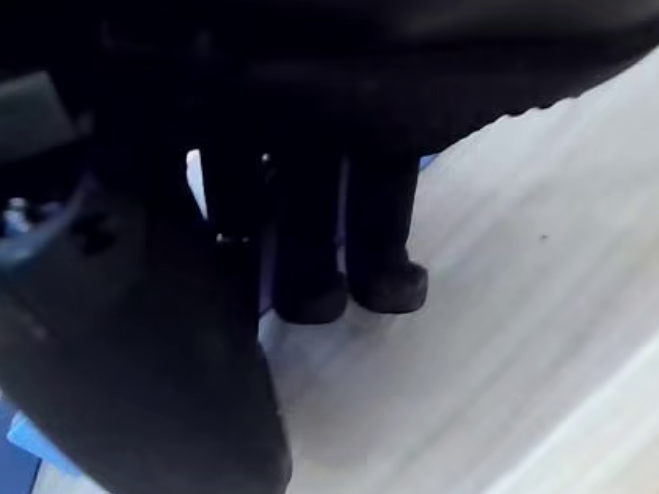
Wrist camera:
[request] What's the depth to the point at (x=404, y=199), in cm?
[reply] 11.3 centimeters from the camera.
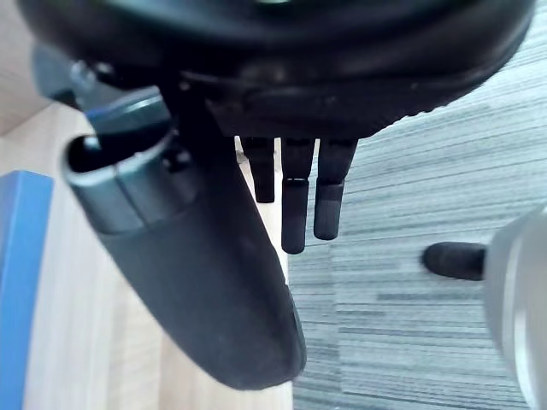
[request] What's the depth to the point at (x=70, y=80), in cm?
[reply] 4.3 centimeters from the camera.
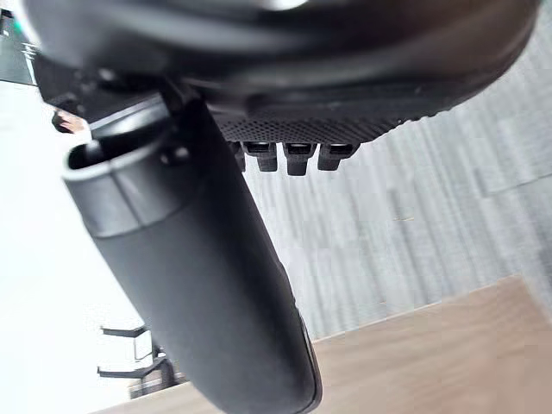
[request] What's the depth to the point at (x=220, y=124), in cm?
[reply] 6.4 centimeters from the camera.
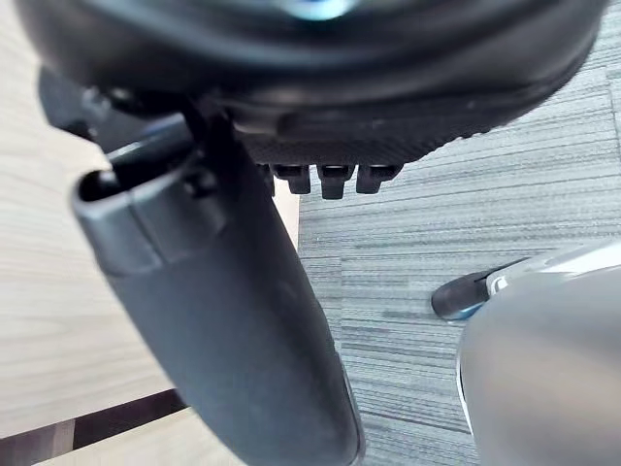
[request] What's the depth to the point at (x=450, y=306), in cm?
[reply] 53.7 centimeters from the camera.
